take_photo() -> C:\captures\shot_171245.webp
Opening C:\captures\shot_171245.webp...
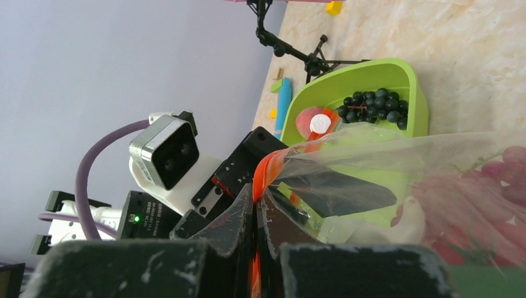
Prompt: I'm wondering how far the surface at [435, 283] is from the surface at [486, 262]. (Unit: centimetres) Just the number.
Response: 32.3

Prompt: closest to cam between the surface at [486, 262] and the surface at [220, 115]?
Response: surface at [486, 262]

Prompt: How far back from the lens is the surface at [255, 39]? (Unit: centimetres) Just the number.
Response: 90.2

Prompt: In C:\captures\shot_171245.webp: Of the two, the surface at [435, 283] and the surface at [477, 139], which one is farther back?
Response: surface at [477, 139]

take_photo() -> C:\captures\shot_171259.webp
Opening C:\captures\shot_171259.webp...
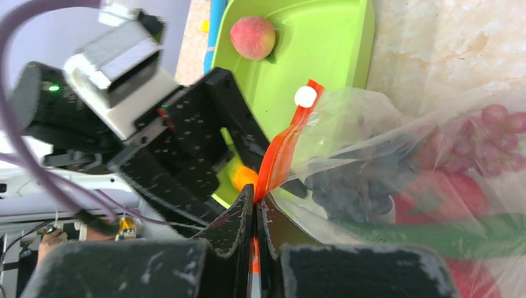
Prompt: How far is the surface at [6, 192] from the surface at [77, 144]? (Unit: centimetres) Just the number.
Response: 28.6

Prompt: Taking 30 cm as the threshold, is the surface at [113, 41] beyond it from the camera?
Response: No

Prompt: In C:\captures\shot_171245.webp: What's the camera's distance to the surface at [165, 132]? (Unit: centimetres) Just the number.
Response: 18.9

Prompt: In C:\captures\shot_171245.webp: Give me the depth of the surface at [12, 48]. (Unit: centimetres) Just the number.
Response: 62.2

